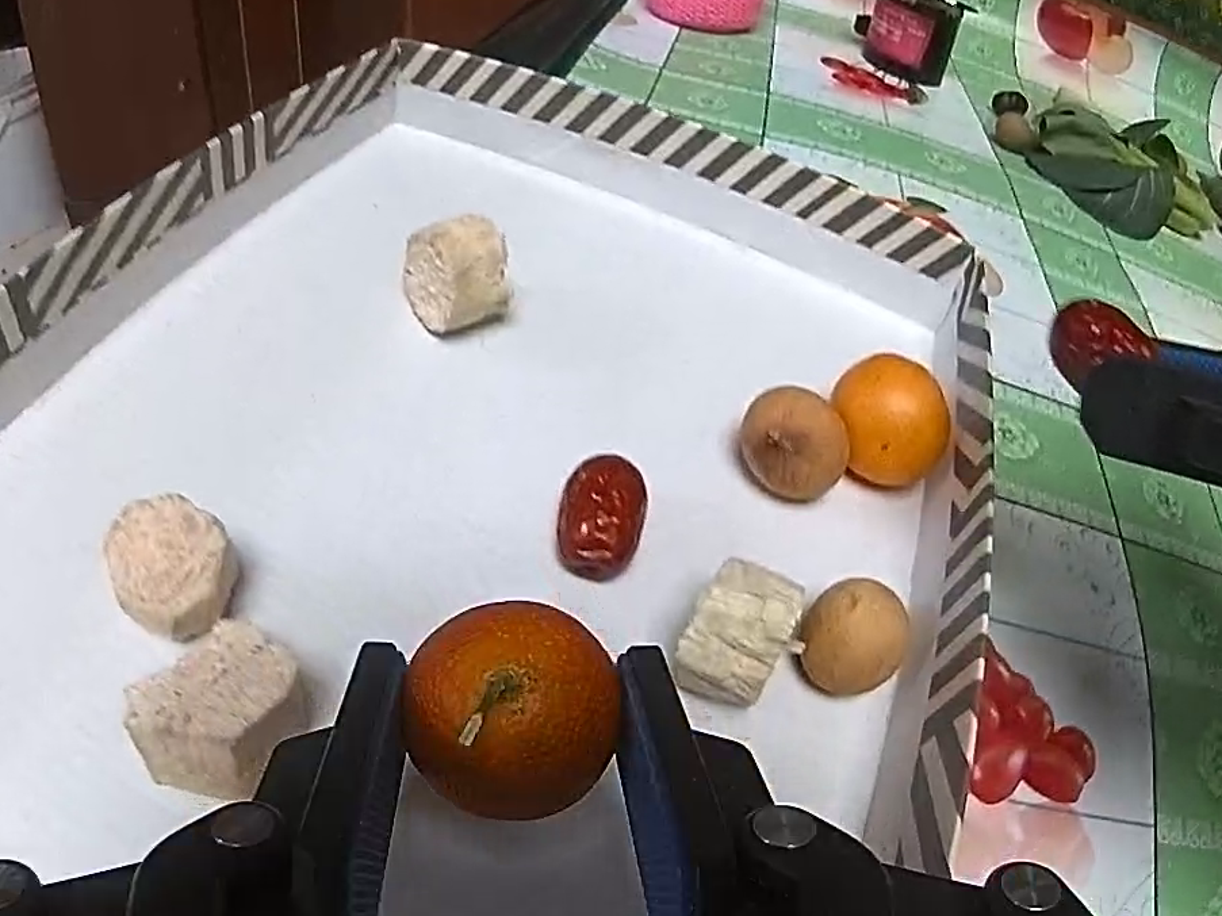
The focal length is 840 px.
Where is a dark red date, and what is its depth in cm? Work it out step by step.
Pixel: (602, 497)
Edges: (585, 576), (616, 455)
Apparent span = √((616 − 585)² + (576 − 455)²) = 125 px
Physical span ≈ 2.8 cm
Depth = focal length × physical span ÷ apparent span = 840 × 2.8 ÷ 125 = 18.8 cm
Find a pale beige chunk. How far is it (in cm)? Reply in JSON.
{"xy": [205, 723], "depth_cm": 13.0}
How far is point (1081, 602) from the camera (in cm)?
19.2
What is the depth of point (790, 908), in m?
0.07
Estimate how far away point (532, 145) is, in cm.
29.0
